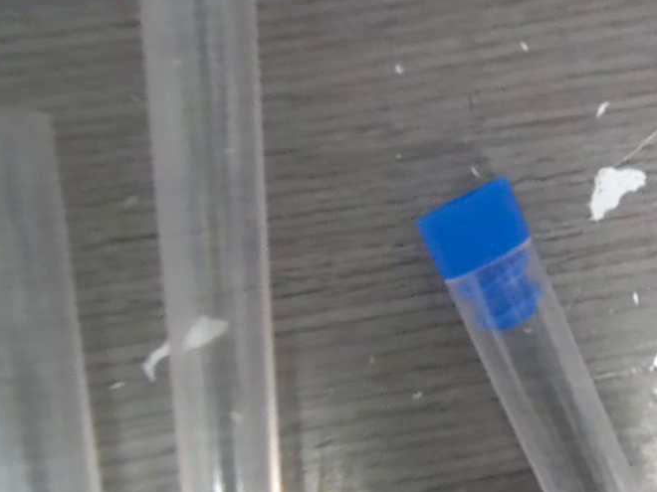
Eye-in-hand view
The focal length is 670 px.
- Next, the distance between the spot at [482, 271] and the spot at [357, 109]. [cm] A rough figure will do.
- About 3 cm.
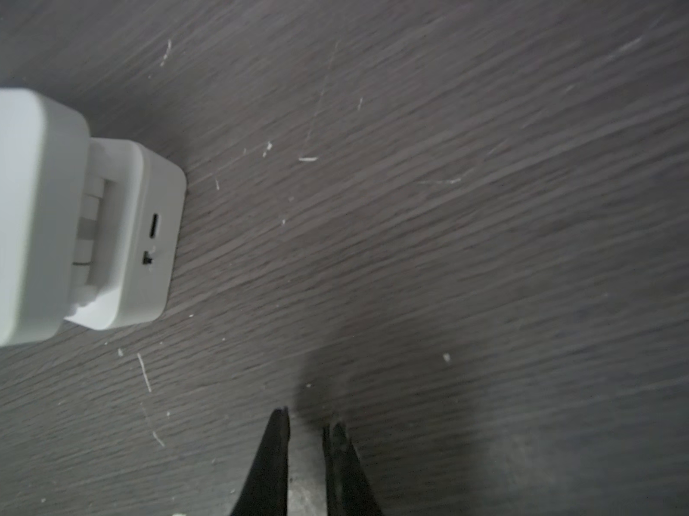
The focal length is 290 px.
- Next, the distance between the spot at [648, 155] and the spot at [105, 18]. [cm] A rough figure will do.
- About 22 cm.
